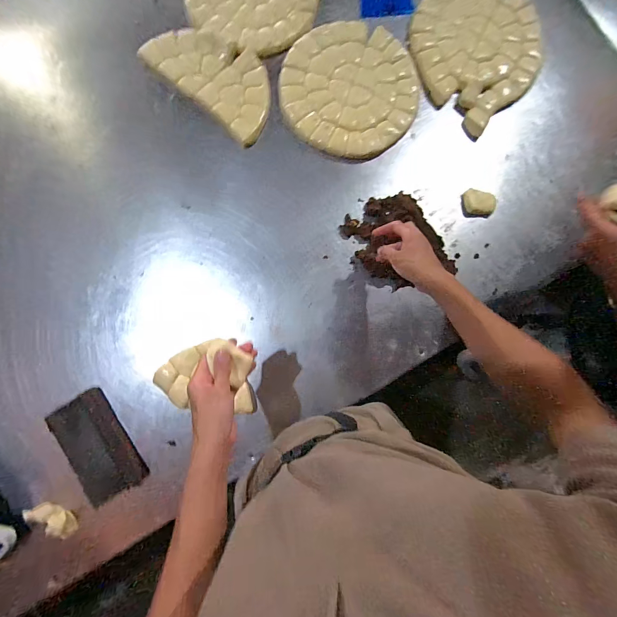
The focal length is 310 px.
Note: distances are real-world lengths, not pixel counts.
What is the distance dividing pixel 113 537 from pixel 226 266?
0.54m

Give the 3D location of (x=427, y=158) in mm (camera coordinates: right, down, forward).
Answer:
(264, -333, 691)

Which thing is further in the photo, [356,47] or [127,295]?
[356,47]

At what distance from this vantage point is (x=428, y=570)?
184 millimetres

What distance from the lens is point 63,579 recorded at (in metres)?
0.53

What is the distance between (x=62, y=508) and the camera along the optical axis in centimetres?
55.4

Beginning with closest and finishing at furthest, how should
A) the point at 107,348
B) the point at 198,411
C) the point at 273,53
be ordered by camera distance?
the point at 198,411 → the point at 107,348 → the point at 273,53

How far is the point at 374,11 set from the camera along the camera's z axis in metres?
0.71

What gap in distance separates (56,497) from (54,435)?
10.9 cm

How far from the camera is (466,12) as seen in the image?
0.69 m

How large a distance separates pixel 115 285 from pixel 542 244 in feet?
2.92

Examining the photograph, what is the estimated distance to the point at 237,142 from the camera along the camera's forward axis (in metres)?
0.66

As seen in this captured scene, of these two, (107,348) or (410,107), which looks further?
(410,107)

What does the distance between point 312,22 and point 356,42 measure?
110 millimetres

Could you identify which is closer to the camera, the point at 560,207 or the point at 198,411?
the point at 198,411

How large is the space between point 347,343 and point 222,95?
1.935 ft

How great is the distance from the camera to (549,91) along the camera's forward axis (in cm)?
70.2

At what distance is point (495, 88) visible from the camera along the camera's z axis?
2.258 feet

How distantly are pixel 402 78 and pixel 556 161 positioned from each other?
39.0 centimetres

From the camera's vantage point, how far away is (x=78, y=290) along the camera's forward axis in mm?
643

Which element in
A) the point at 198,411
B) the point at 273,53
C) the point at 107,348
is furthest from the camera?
the point at 273,53

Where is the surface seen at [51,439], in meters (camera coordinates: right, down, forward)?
(-0.482, 0.245, 0.583)

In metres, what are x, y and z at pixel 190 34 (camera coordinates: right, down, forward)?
(-0.251, -0.582, 0.661)
